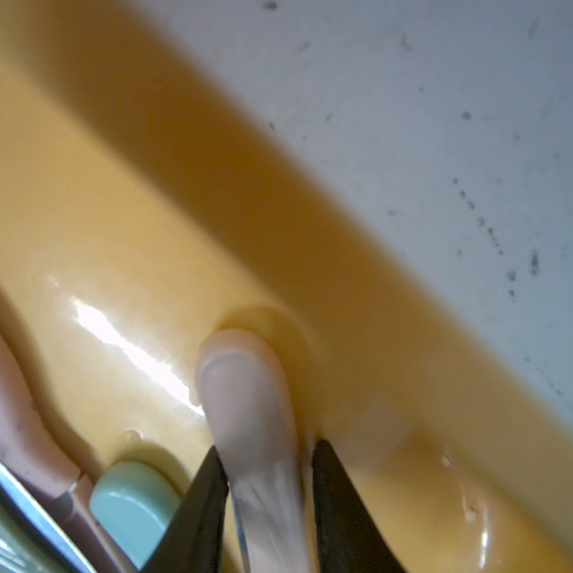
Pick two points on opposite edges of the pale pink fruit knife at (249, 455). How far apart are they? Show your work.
Actual size ~ 2.0 cm
Endpoints: (223, 463), (297, 443)
Size in pixels = sqrt((297 - 223)**2 + (463 - 443)**2) = 77 px
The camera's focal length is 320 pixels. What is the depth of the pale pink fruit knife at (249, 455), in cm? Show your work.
Distance = focal length * actual size / size in pixels = 320 * 2.0 / 77 = 8.3 cm
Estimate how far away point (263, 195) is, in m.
0.081
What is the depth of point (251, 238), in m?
0.083
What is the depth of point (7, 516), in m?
0.089
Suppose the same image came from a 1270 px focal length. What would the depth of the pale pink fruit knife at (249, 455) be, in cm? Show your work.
Distance = focal length * actual size / size in pixels = 1270 * 2.0 / 77 = 33.0 cm
